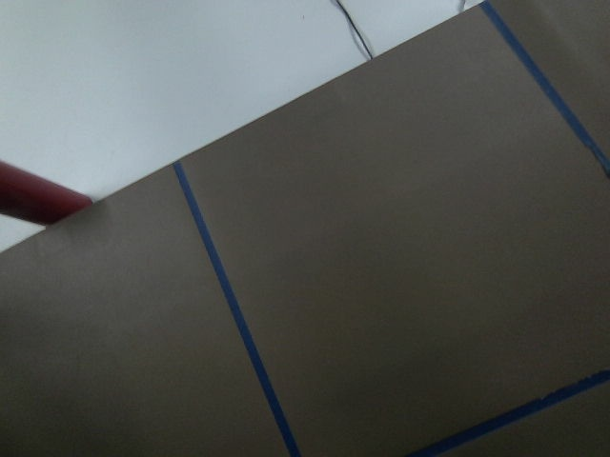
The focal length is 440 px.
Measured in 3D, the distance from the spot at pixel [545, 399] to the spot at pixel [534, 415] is 0.7 inches.
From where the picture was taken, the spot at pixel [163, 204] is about 19.9 inches away.
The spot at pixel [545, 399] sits 15.7 inches from the camera.
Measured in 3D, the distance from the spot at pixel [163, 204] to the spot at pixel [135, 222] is 1.5 inches.
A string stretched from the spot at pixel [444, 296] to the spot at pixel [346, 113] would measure 8.7 inches.
